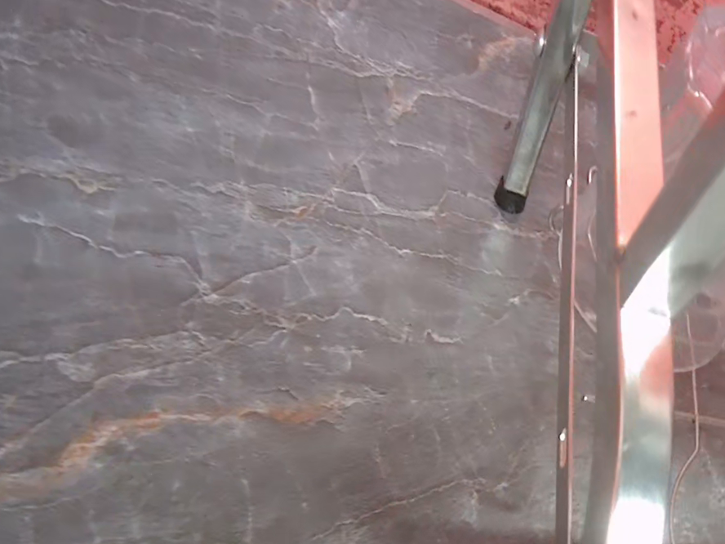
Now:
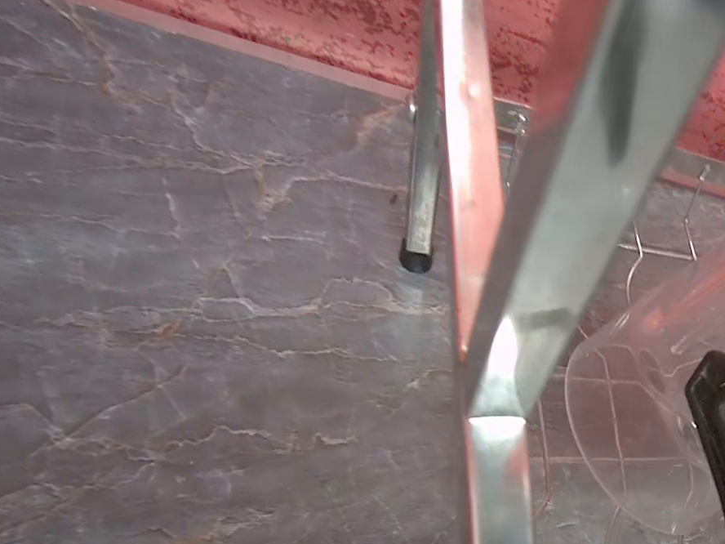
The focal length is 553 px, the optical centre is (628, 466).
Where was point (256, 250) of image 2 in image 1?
[384, 152]
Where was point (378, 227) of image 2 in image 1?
[491, 149]
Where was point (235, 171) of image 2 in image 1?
[369, 76]
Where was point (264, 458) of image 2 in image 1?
[381, 343]
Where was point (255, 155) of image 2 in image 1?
[387, 64]
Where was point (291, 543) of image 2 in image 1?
[400, 424]
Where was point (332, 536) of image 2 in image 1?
[435, 424]
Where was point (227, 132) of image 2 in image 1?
[364, 39]
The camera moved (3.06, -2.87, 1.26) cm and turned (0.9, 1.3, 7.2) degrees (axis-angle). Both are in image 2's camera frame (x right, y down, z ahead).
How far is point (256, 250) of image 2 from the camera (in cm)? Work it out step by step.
Match in image 1: (384, 152)
Lens distortion: small, but non-square pixels can throw off triangulation
Estimated depth ~ 25.4 cm
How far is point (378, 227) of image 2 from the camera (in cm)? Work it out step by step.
Match in image 1: (491, 149)
Lens distortion: small, but non-square pixels can throw off triangulation
Estimated depth ~ 28.5 cm
